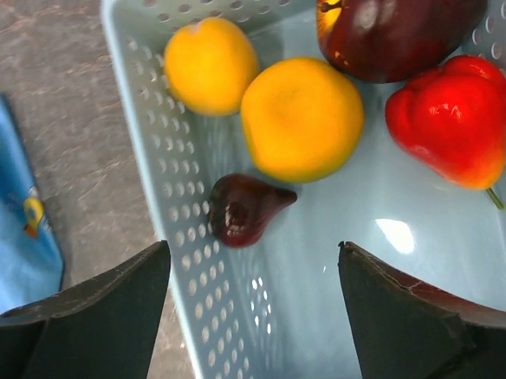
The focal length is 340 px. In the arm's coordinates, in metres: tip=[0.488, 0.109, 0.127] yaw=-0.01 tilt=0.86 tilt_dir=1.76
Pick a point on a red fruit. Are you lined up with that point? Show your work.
Red fruit: pixel (452, 116)
Spot straight below the gripper: (284, 223)
Gap right in the image ≈ 0.094 m
Gap up in the image ≈ 0.063 m
Image right, in the arm's axes = (cos(yaw), sin(yaw)) = (cos(-0.01), sin(-0.01)) = (1.000, -0.010)
Image up, in the arm's axes = (-sin(yaw), cos(yaw)) = (0.010, 1.000)
Move = gap right × image right + gap up × image up = 0.094 × (1.000, -0.010) + 0.063 × (0.010, 1.000) = (0.095, 0.062) m
Goal = tip + move = (0.488, 0.109) + (0.095, 0.062) = (0.583, 0.171) m
Distance to move = √(0.095² + 0.062²) = 0.113 m
Lined up (within 0.02 m)? 0.113 ≥ 0.02, so no
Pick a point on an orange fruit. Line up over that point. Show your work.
Orange fruit: pixel (301, 116)
Spot straight below the gripper: (284, 223)
Gap right in the image ≈ 0.016 m
Gap up in the image ≈ 0.065 m
Image right, in the arm's axes = (cos(yaw), sin(yaw)) = (cos(-0.01), sin(-0.01)) = (1.000, -0.010)
Image up, in the arm's axes = (-sin(yaw), cos(yaw)) = (0.010, 1.000)
Move = gap right × image right + gap up × image up = 0.016 × (1.000, -0.010) + 0.065 × (0.010, 1.000) = (0.017, 0.065) m
Goal = tip + move = (0.488, 0.109) + (0.017, 0.065) = (0.505, 0.174) m
Distance to move = √(0.017² + 0.065²) = 0.067 m
Lined up before the move (within 0.02 m)? 0.067 ≥ 0.02, so no
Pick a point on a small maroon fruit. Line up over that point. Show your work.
Small maroon fruit: pixel (244, 207)
Spot straight below the gripper: (284, 223)
Gap right in the image ≈ -0.020 m
Gap up in the image ≈ 0.014 m
Image right, in the arm's axes = (cos(yaw), sin(yaw)) = (cos(-0.01), sin(-0.01)) = (1.000, -0.010)
Image up, in the arm's axes = (-sin(yaw), cos(yaw)) = (0.010, 1.000)
Move = gap right × image right + gap up × image up = -0.020 × (1.000, -0.010) + 0.014 × (0.010, 1.000) = (-0.020, 0.014) m
Goal = tip + move = (0.488, 0.109) + (-0.020, 0.014) = (0.468, 0.123) m
Distance to move = √((-0.020)² + 0.014²) = 0.024 m
Lined up before the move (within 0.02 m)? 0.024 ≥ 0.02, so no
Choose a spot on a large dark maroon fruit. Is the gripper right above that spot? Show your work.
Large dark maroon fruit: pixel (396, 34)
Spot straight below the gripper: (284, 223)
Gap right in the image ≈ 0.065 m
Gap up in the image ≈ 0.104 m
Image right, in the arm's axes = (cos(yaw), sin(yaw)) = (cos(-0.01), sin(-0.01)) = (1.000, -0.010)
Image up, in the arm's axes = (-sin(yaw), cos(yaw)) = (0.010, 1.000)
Move = gap right × image right + gap up × image up = 0.065 × (1.000, -0.010) + 0.104 × (0.010, 1.000) = (0.066, 0.103) m
Goal = tip + move = (0.488, 0.109) + (0.066, 0.103) = (0.554, 0.212) m
Distance to move = √(0.066² + 0.103²) = 0.122 m
Lined up (within 0.02 m)? 0.122 ≥ 0.02, so no
